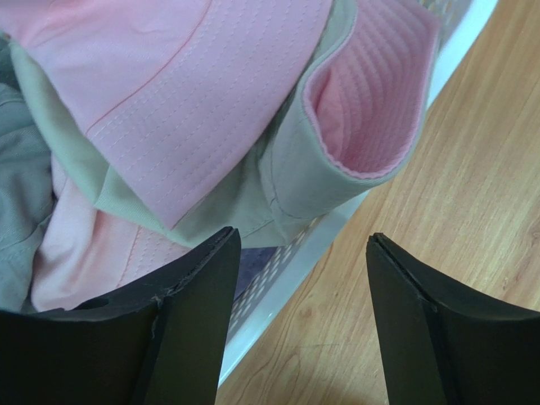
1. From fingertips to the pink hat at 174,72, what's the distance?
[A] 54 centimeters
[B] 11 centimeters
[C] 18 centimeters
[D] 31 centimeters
[B]
